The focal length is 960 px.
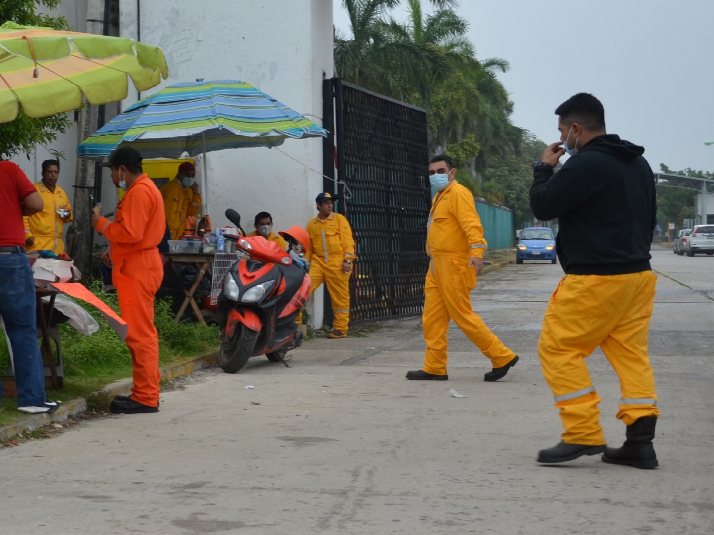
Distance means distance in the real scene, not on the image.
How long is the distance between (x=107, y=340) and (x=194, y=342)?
101 cm

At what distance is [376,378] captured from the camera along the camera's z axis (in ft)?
27.2

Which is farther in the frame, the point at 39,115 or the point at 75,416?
the point at 39,115

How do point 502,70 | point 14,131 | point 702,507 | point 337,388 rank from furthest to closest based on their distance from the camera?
point 502,70
point 14,131
point 337,388
point 702,507

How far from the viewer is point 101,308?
6360 mm

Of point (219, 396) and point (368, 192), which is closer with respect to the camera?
point (219, 396)

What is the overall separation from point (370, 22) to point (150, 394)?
95.8ft

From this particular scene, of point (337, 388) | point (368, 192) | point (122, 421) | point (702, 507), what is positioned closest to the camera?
point (702, 507)

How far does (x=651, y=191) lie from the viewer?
17.0 feet

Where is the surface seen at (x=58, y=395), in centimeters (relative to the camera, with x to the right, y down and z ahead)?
(-209, 90, 676)

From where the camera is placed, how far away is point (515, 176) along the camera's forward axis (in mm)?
70098

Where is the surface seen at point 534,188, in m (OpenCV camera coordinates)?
(0.94, -0.42, 5.12)

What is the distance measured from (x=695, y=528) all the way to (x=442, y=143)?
4478 centimetres

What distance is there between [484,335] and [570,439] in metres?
3.06

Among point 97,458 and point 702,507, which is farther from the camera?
point 97,458

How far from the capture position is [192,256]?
391 inches

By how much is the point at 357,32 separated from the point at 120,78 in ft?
88.6

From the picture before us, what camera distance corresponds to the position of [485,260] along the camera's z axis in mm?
35458

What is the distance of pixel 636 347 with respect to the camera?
4981mm

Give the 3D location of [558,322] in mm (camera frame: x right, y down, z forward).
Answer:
(1048, 287, 4998)

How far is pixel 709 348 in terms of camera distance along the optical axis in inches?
407

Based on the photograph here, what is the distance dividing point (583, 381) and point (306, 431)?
6.21 ft

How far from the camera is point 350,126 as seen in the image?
1227 cm
